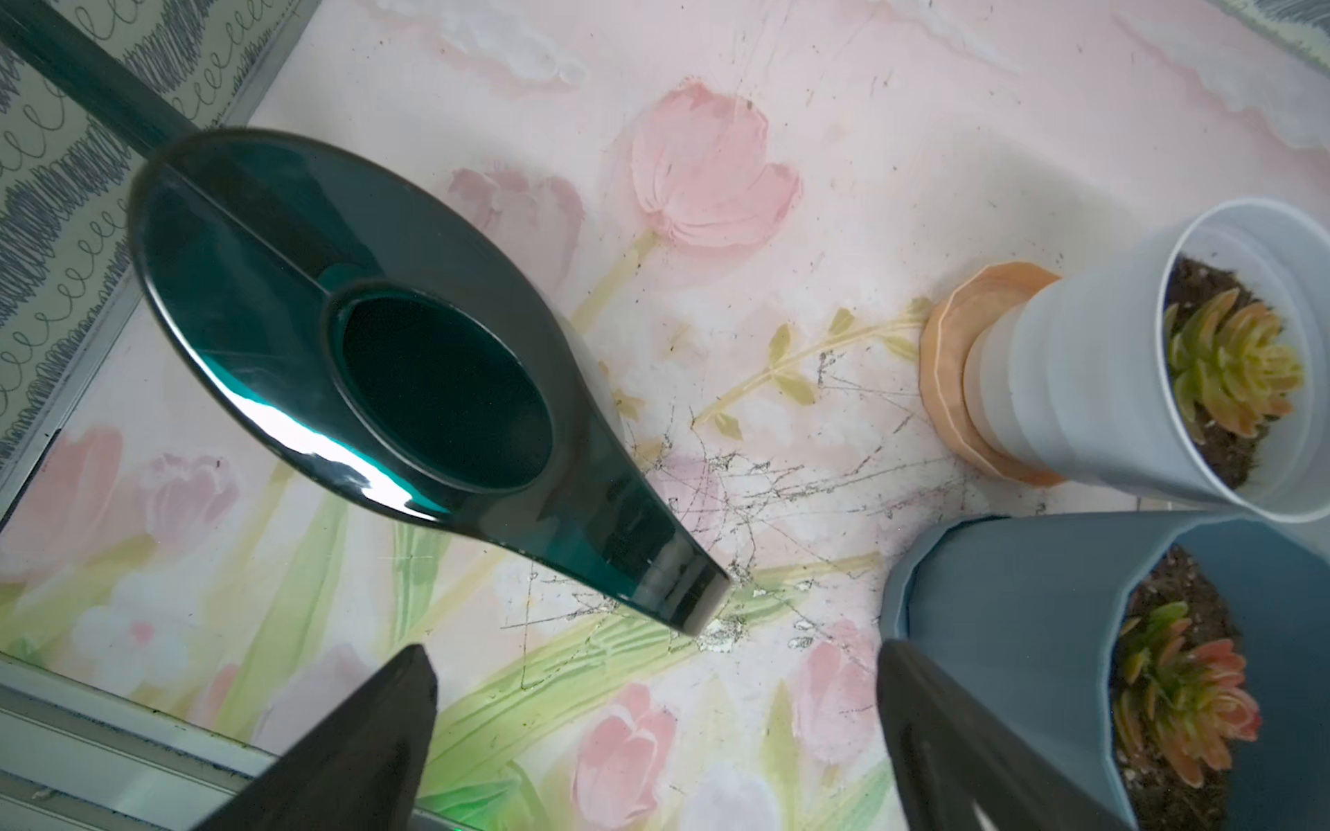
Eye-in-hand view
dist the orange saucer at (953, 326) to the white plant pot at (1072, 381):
9.6cm
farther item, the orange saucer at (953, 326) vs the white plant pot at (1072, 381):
the orange saucer
